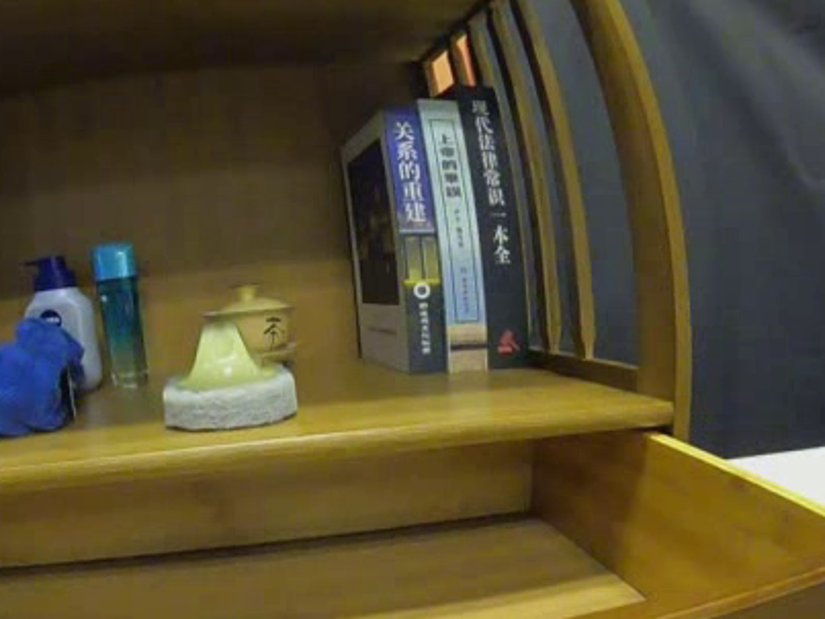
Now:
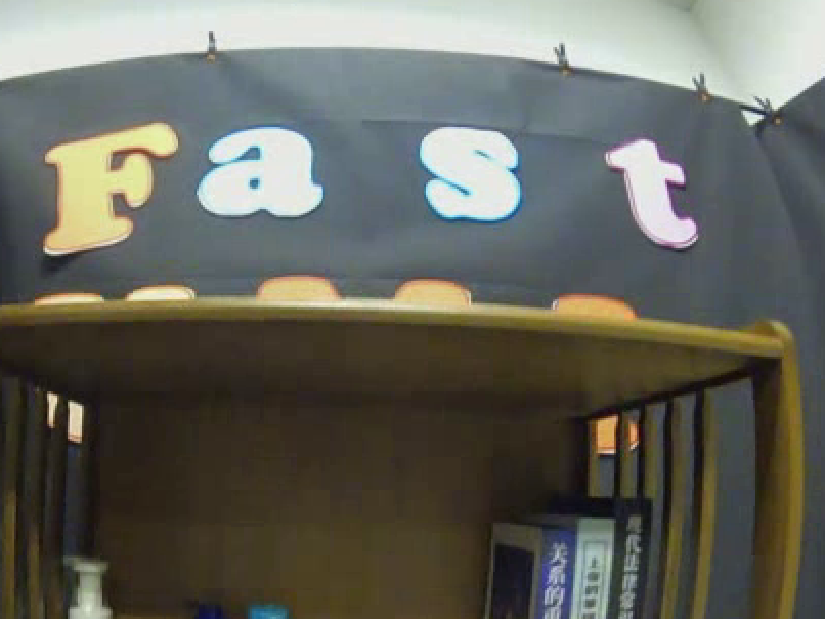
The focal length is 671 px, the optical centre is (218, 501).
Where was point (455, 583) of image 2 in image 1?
[313, 220]
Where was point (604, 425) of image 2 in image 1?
[437, 63]
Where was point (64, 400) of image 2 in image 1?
out of view
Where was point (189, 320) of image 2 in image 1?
out of view
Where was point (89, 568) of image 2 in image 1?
out of view
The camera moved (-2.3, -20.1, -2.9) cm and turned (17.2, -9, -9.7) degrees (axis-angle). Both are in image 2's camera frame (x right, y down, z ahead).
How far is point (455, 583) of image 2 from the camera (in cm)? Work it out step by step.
In image 1: (313, 220)
Lens distortion: too large to triangulate
Estimated depth ~ 68.7 cm
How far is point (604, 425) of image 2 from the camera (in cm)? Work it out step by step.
In image 1: (437, 63)
Lens distortion: too large to triangulate
Estimated depth ~ 62.8 cm
